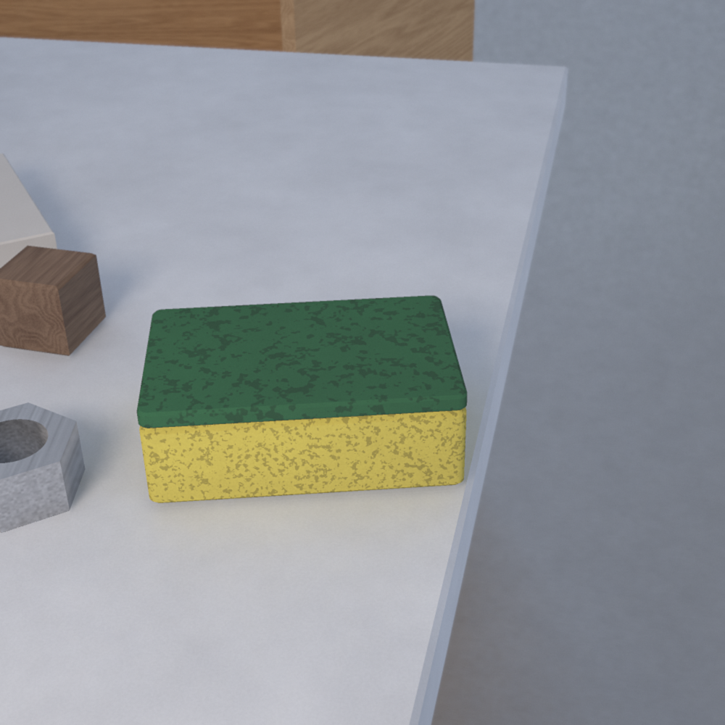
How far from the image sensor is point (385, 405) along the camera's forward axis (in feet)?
1.170

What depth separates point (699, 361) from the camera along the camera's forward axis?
212.8 cm

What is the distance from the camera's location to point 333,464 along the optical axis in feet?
1.205

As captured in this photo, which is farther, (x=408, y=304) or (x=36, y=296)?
(x=36, y=296)

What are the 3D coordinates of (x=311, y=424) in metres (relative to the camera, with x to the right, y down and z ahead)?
(-0.016, 0.020, 0.359)

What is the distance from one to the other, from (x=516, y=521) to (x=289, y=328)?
1.400 m

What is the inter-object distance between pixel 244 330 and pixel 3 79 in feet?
1.463

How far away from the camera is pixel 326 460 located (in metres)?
0.366

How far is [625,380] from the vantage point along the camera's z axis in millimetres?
2076

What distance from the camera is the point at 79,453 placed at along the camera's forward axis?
1.251 ft

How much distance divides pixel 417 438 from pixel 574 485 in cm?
150.0

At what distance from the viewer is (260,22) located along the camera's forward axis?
1580 mm

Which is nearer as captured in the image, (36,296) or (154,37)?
(36,296)

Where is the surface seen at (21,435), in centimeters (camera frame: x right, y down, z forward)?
(-11.5, 2.5, 38.3)

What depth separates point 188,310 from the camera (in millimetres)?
407

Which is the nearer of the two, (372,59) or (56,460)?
(56,460)

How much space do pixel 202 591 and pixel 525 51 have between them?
367.4 centimetres
